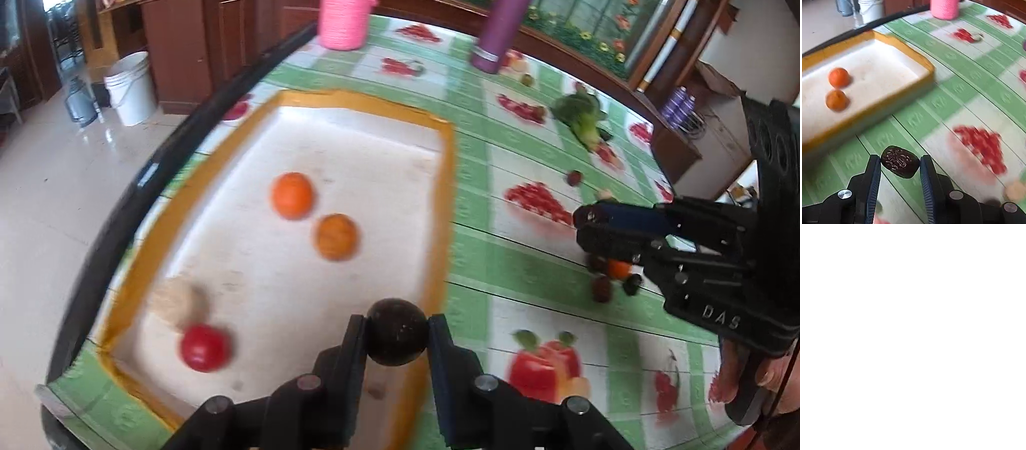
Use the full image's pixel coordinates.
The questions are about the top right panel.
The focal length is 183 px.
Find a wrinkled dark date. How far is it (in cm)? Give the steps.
Pixel: (899, 161)
Opposite edges: (882, 152), (917, 170)
Size in the image = √((917 − 882)² + (170 − 152)²) = 39 px
True size ≈ 2.6 cm
Distance from the camera = focal length × true size / size in the image = 183 × 2.6 / 39 = 12.2 cm
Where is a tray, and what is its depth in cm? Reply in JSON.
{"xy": [930, 71], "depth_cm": 24.9}
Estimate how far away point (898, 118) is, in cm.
25.8
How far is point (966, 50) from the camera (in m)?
0.350
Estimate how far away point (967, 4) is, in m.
0.514
